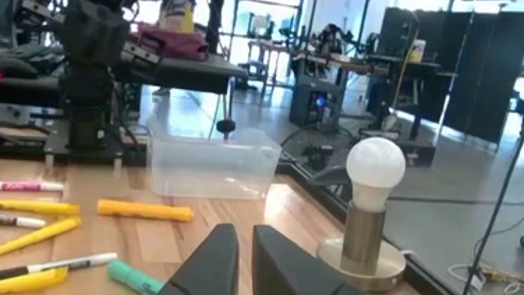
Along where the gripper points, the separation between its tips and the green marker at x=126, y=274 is 26.8 cm.
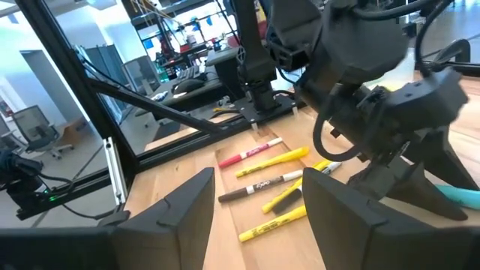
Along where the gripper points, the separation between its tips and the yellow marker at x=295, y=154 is 28.4 cm.
